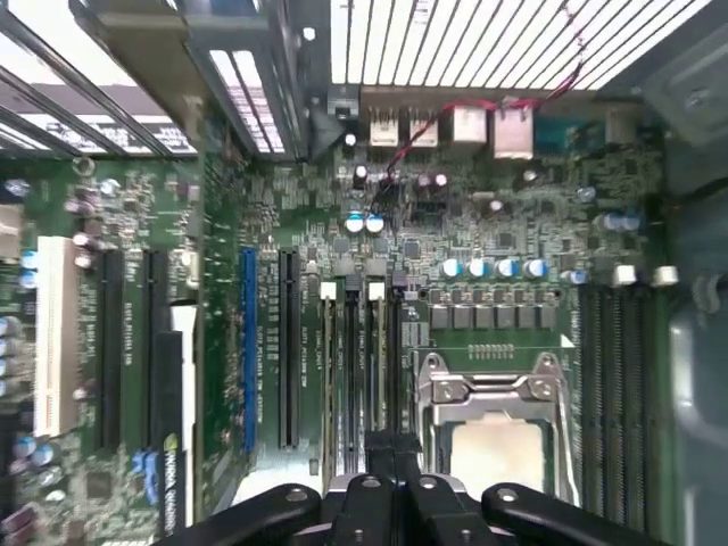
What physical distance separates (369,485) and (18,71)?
0.506 ft

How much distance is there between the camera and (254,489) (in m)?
0.21

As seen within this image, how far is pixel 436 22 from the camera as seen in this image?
0.451 ft

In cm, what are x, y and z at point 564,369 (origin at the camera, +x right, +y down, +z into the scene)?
(9.8, 4.4, 21.7)

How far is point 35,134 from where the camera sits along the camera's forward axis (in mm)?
180

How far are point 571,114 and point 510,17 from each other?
0.281 ft

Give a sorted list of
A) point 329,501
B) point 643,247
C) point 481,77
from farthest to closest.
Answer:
1. point 643,247
2. point 481,77
3. point 329,501

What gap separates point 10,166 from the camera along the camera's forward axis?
0.21m

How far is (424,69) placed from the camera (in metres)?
0.17

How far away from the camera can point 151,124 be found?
0.17 m

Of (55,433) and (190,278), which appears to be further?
(55,433)

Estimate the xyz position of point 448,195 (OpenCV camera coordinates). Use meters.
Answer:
(0.041, -0.041, 0.218)

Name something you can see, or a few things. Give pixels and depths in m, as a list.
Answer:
- processor socket [493,438]: 0.208 m

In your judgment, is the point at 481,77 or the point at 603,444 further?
the point at 603,444

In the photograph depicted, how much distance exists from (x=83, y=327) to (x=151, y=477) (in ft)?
0.24

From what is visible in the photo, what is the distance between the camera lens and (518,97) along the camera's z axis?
18.8cm

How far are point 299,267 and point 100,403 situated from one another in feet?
0.35

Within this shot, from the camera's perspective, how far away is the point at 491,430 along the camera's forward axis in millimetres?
208
